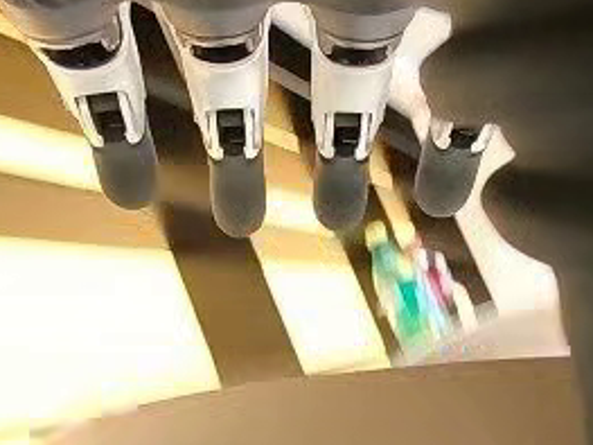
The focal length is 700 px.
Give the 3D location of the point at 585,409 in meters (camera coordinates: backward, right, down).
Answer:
(-0.071, 0.029, 0.019)

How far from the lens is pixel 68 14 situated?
0.108m

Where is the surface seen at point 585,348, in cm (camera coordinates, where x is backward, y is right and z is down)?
(-6.8, 2.7, 1.2)

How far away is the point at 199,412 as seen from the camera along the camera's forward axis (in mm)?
115

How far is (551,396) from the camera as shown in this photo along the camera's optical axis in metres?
0.093

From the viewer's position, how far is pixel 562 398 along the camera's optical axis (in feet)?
0.305

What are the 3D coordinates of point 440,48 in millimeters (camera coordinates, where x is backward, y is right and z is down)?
(-70, 13, -16)

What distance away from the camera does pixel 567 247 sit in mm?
64

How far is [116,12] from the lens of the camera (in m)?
0.113

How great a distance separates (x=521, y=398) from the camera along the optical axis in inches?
3.72

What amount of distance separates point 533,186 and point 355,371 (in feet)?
0.163

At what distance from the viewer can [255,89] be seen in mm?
163

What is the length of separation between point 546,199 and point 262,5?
0.056 metres

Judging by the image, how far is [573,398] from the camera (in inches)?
3.64
